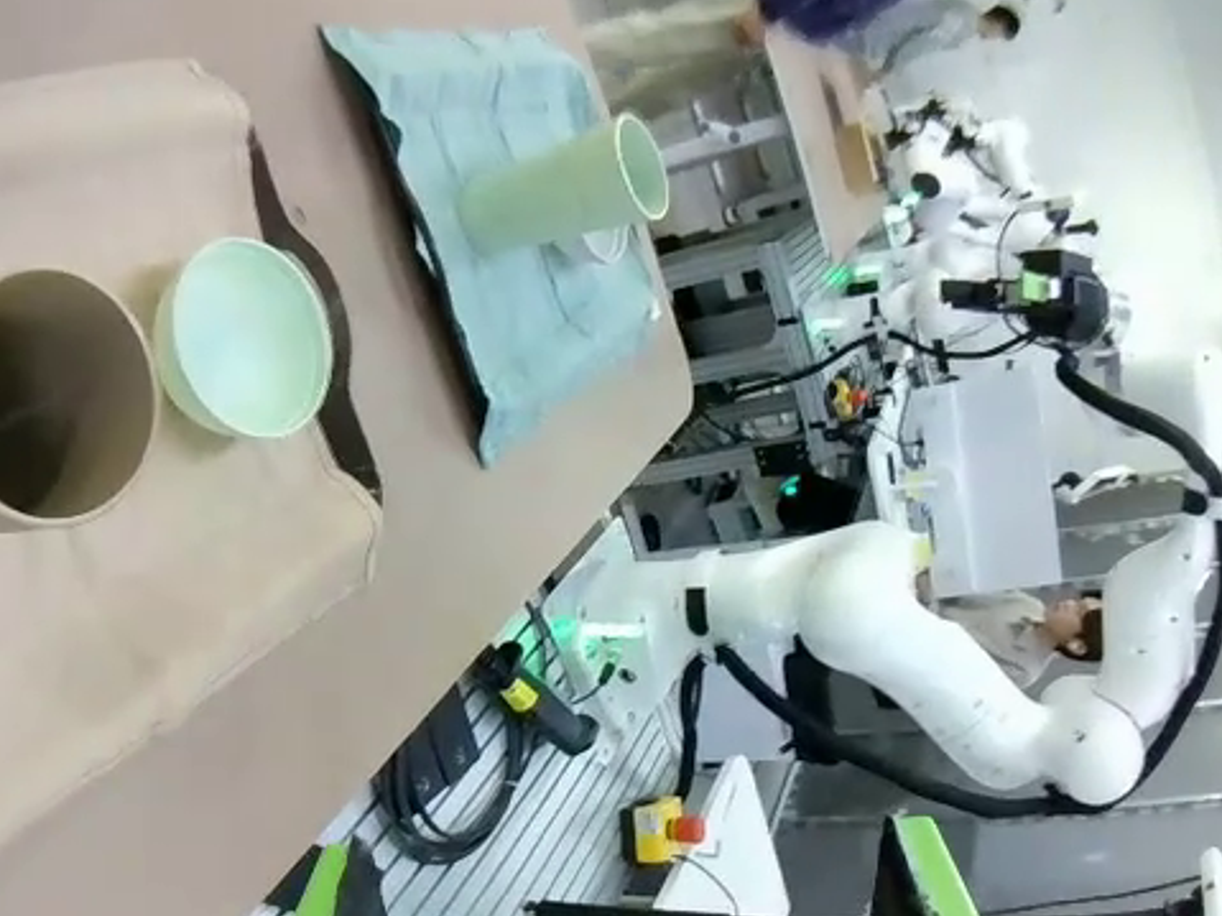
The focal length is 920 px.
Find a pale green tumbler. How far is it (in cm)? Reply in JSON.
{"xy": [562, 184], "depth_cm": 67.9}
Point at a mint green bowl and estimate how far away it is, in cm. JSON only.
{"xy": [248, 338], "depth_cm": 49.2}
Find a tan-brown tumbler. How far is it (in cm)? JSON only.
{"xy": [8, 422], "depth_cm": 32.7}
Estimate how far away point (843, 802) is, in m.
4.040
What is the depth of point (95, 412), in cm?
30.6
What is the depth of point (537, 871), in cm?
100.8
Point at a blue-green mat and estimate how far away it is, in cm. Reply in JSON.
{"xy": [503, 251], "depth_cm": 76.5}
